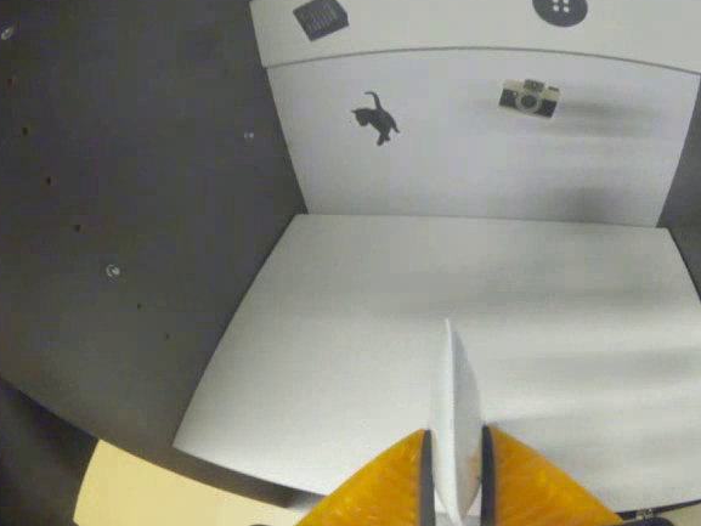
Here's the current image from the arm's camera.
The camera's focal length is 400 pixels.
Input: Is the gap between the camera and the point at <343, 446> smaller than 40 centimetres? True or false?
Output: true
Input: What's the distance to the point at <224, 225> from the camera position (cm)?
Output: about 28 centimetres
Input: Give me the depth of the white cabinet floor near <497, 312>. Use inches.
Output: about 9 inches
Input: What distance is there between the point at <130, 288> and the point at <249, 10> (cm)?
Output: about 25 centimetres
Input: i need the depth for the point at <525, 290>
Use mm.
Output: about 250 millimetres
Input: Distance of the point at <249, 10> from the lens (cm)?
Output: about 25 centimetres
